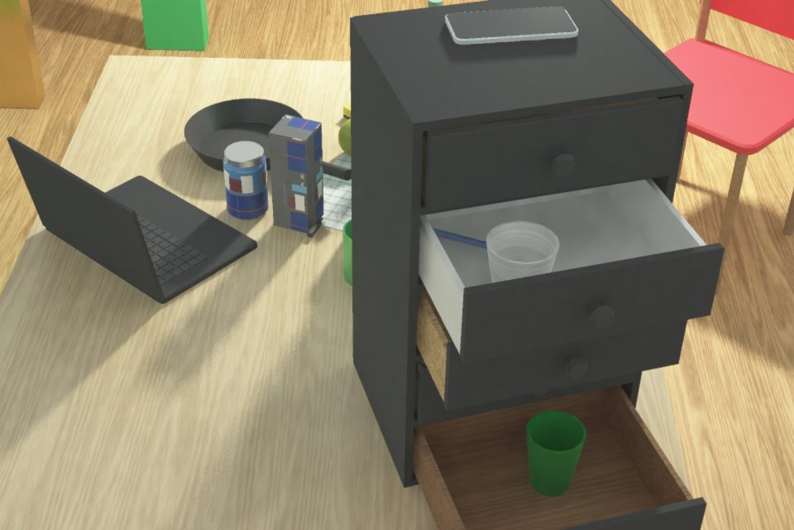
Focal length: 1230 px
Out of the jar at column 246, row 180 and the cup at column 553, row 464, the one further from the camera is the jar.
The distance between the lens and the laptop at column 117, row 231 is 2.00 meters.
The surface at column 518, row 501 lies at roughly 1.71 meters from the camera.
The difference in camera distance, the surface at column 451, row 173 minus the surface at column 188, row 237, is -0.77 meters.
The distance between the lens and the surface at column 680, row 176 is 3.70 meters.
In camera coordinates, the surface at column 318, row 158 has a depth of 2.19 meters.
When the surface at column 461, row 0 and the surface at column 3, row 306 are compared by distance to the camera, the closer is the surface at column 3, row 306.
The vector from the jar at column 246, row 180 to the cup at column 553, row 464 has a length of 0.83 meters.
